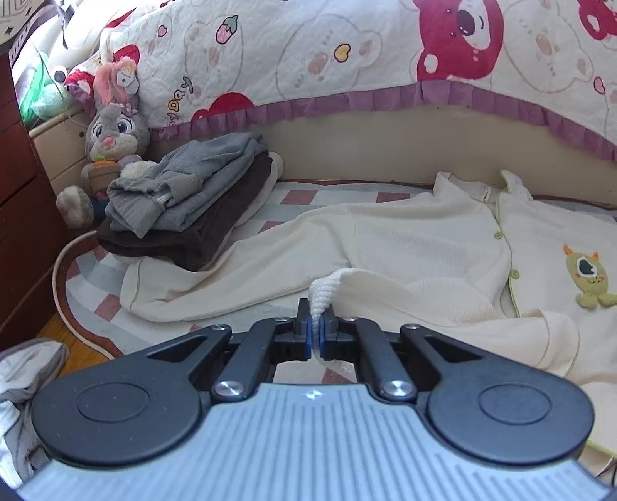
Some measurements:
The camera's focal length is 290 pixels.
**Question:** Need the closer of the surface at (491, 129) and the surface at (167, 328) to the camera.
**Answer:** surface at (167, 328)

**Question:** Tell me whether the surface at (427, 103) is closer to the camera than the surface at (243, 161).
**Answer:** Yes.

**Question:** How far into the scene is the surface at (125, 330), counting from the camera? Use centimeters. Digits only.
**Answer:** 37.8

**Question:** How far from the surface at (427, 103) is the surface at (389, 262)? Use centimeters. Digits only.
**Answer:** 29.8

**Question:** Work out how far the surface at (491, 129) is from the surface at (422, 146). Use centimeters. Digits only.
**Answer:** 15.7

**Question:** Between the surface at (243, 161) and the surface at (125, 330), how far is it? Use centimeters. Digits only.
**Answer:** 37.2

